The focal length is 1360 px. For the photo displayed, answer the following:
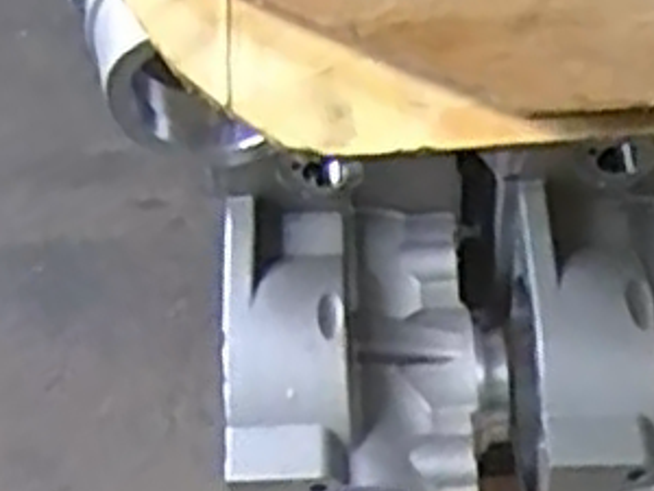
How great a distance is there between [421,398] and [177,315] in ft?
1.239

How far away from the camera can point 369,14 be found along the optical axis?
0.565 metres

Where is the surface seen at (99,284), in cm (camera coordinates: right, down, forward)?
(-18.3, 3.1, 110.0)

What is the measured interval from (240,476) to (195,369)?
330 millimetres

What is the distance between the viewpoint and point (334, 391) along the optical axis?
692mm

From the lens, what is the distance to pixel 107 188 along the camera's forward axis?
1.128 metres

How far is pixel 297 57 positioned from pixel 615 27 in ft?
0.440

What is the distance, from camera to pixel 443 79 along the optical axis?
0.558 m

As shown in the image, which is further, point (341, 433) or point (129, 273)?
point (129, 273)

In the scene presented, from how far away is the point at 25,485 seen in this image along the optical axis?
3.286 feet

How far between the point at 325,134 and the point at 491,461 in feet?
1.430

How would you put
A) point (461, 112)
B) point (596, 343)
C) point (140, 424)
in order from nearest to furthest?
1. point (461, 112)
2. point (596, 343)
3. point (140, 424)

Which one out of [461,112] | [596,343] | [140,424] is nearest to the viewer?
[461,112]

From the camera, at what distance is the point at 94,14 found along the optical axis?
636 mm

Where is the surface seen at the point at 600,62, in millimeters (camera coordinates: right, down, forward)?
(110, -73, 543)

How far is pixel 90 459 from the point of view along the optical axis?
1.004m

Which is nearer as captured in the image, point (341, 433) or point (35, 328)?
point (341, 433)

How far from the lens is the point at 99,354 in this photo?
3.424ft

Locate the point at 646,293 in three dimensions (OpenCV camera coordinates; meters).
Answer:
(0.160, 0.024, 0.681)

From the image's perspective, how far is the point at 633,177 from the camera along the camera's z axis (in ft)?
2.420

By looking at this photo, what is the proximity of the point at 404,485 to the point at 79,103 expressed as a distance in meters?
0.577

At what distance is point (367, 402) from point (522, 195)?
5.41 inches
